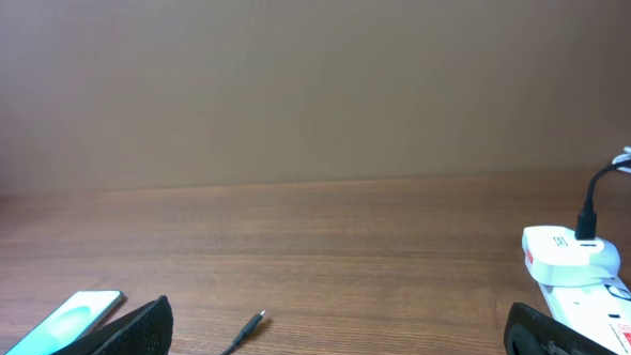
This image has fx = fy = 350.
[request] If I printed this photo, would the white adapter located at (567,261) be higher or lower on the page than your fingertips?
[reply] Higher
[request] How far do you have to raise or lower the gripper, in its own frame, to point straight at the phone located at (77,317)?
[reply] 21 cm down
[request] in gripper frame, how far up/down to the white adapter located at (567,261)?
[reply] 11 cm down
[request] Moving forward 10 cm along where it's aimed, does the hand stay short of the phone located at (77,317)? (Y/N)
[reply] Y
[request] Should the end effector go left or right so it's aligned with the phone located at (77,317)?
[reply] Left
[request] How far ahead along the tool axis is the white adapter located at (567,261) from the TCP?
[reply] 17 cm
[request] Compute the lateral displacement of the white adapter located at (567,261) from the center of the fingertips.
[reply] 19 cm right
